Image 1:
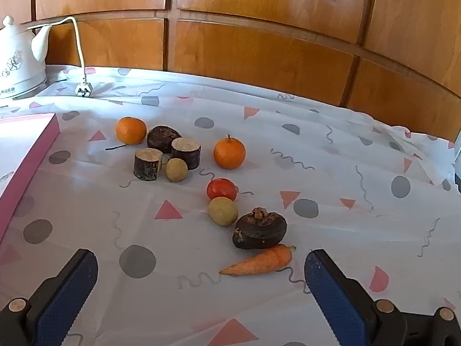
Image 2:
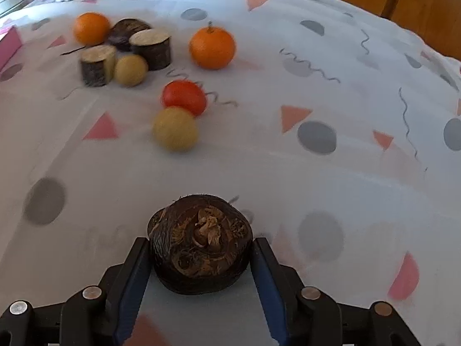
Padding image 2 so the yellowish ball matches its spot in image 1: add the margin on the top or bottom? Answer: Top
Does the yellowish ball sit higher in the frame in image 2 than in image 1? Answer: Yes
